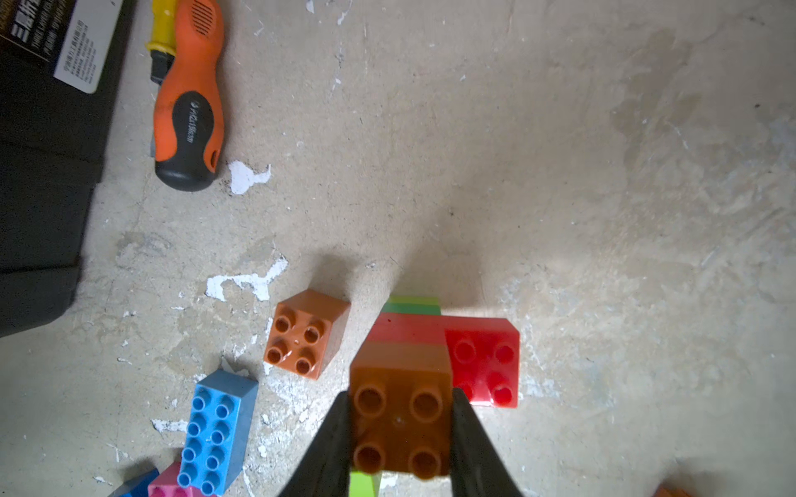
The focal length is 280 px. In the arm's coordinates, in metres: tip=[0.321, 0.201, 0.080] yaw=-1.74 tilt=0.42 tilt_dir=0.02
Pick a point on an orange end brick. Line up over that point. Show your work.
Orange end brick: pixel (311, 316)
Going straight down, the gripper lands at: (398, 407)
Offset right in the picture ≈ -0.050 m
Offset up in the picture ≈ 0.014 m
Picture right, in the arm's axes = (cos(yaw), sin(yaw)) = (cos(-1.74), sin(-1.74)) = (-0.168, -0.986)
Picture up, in the arm's axes = (-sin(yaw), cos(yaw)) = (0.986, -0.168)
Move = offset right × picture right + offset up × picture up = -0.050 × (-0.168, -0.986) + 0.014 × (0.986, -0.168) = (0.022, 0.047) m
New position = tip + move = (0.321, 0.201) + (0.022, 0.047) = (0.343, 0.248) m
Length of the move = √(0.022² + 0.047²) = 0.052 m
Lined up before the move (within 0.02 m)? 0.052 ≥ 0.02, so no
